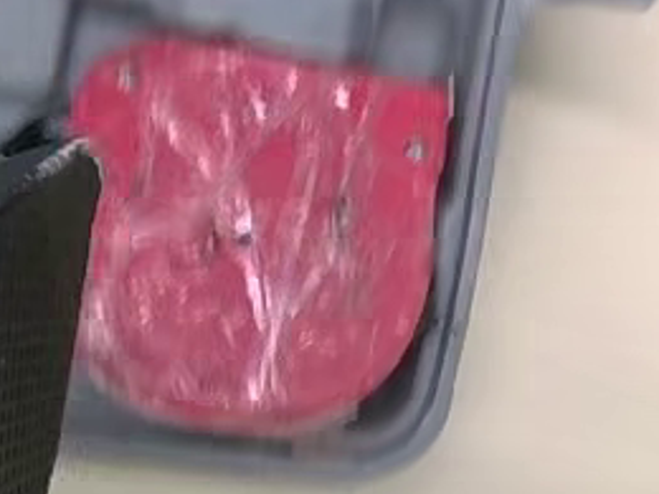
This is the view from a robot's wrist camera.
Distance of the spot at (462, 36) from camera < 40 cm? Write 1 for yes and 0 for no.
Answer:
1
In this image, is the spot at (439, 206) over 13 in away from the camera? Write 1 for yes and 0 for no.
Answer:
0
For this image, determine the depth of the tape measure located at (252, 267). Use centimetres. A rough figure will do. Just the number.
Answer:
15
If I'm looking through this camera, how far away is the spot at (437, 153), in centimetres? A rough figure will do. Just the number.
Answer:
16
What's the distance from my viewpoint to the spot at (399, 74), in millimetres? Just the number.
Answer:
165
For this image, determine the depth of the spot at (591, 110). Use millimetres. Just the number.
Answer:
177
